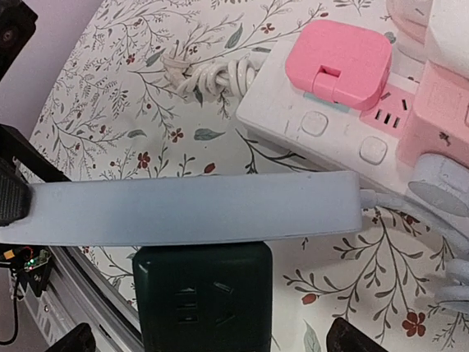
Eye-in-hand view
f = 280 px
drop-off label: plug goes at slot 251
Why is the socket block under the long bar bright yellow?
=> It isn't yellow, it's dark green.
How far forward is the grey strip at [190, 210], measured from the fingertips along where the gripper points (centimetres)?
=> Around 2.9 cm
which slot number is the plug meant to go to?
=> slot 251
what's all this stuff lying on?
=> a white floral-patterned surface
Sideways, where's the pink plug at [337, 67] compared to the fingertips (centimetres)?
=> Right by 8.0 cm
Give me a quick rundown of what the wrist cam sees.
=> A long pale bar spans the view, with a dark green block with socket slots just below it. Behind it are a white power strip with pink and white plugs and a coiled white cord. Part of a metal rail and some black hardware show at the left.
